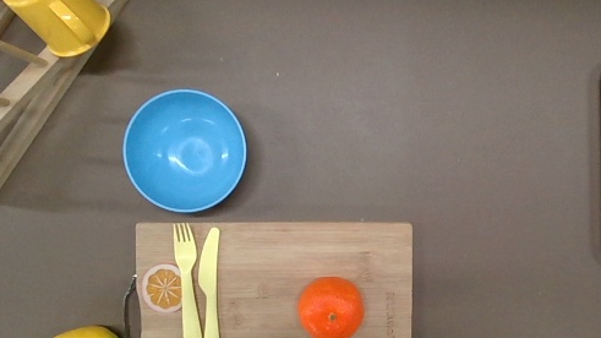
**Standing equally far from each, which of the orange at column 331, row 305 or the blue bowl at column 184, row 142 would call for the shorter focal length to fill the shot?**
the blue bowl

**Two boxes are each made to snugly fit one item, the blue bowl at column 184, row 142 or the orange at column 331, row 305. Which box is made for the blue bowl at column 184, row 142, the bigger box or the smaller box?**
the bigger box

